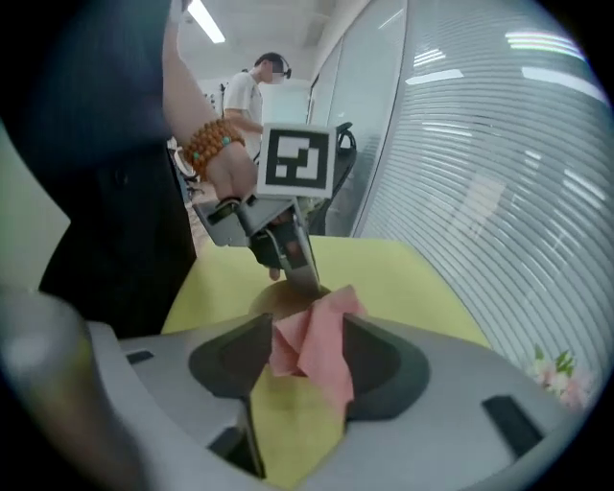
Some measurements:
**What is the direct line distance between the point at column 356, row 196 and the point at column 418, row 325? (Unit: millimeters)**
761 millimeters

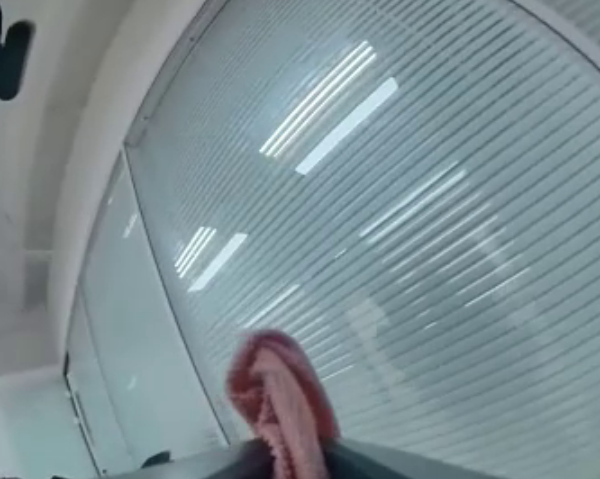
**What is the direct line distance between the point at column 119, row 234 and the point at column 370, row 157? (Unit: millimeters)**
1110 millimeters

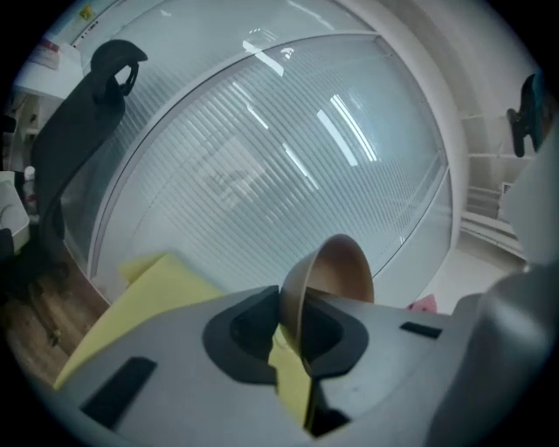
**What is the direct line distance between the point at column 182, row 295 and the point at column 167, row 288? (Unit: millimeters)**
48 millimeters

